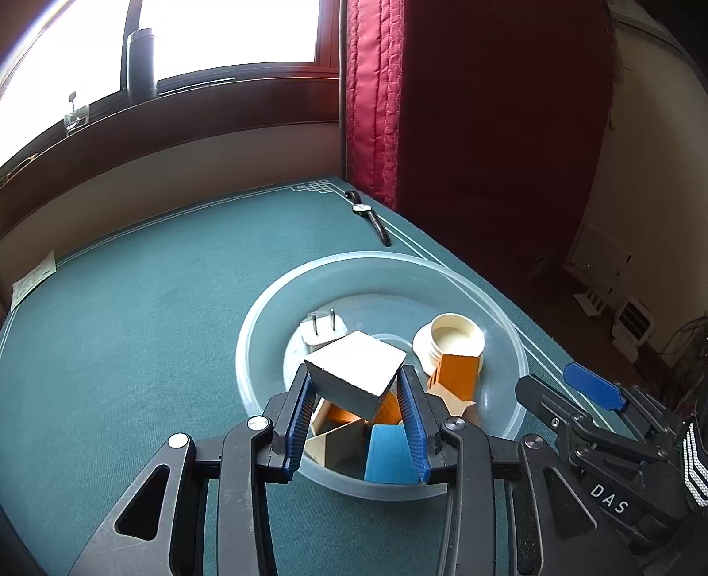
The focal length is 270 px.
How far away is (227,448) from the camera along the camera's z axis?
6.4cm

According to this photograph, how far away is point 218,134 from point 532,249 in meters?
0.995

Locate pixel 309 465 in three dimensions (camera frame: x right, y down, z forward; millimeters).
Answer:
(-23, 87, 124)

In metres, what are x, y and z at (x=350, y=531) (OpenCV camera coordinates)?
(-0.002, 0.140, 0.122)

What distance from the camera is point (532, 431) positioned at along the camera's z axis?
0.559ft

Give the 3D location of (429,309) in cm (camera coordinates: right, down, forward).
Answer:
(7.6, 0.9, 26.7)

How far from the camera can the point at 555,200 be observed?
0.725m

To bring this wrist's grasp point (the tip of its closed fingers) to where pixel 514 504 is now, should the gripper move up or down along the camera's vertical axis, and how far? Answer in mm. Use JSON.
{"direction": "down", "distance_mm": 25}

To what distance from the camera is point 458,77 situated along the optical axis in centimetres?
31.8

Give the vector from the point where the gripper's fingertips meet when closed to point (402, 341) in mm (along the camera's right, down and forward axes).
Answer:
(42, 0, 102)

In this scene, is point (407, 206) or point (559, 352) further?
point (407, 206)

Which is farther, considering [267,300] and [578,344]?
[578,344]

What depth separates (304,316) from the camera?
0.248m

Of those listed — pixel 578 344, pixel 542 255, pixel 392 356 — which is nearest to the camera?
pixel 392 356

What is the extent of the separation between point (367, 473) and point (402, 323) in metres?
0.152

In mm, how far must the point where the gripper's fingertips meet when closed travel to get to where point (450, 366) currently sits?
81

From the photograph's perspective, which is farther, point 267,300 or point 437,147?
point 437,147

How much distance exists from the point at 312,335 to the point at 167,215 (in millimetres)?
429

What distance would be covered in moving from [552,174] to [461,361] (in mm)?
829

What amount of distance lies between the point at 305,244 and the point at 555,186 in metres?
0.864

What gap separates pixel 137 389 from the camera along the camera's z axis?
0.171 meters

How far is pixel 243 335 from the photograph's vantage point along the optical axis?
0.188 m

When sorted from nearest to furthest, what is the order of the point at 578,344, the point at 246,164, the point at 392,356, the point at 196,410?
the point at 392,356, the point at 196,410, the point at 246,164, the point at 578,344

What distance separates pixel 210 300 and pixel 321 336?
15.0 cm

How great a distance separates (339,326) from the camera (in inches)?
7.37

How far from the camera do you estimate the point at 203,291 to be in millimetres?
265

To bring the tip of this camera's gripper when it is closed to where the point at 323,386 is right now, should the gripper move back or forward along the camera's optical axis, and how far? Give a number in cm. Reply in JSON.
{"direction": "back", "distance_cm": 2.9}
